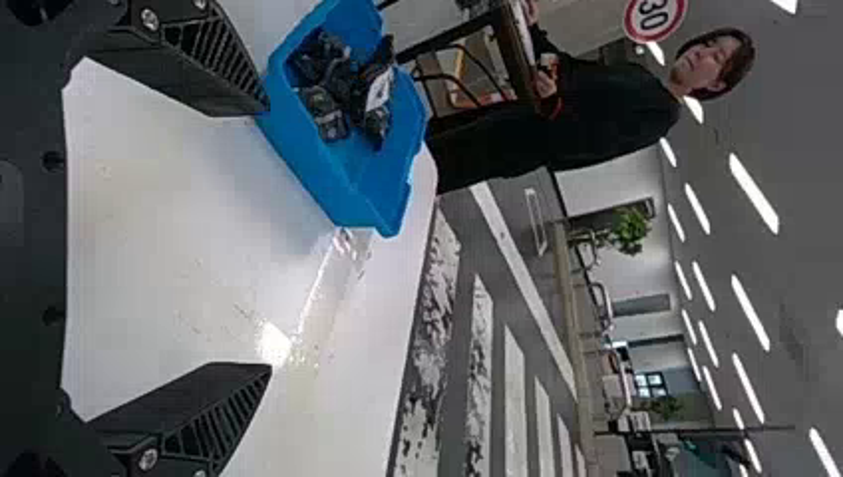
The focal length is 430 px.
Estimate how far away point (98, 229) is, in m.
0.290
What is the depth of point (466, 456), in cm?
250.9
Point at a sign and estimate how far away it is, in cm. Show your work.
Pixel: (657, 22)
Edges: (625, 21), (680, 21)
Size in pixels = 680 - 625 = 55 px
Real size ≈ 39.1 cm
Depth = focal length × real size / size in pixels = 430 × 39.1 / 55 = 305.7 cm
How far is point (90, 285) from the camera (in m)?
0.277
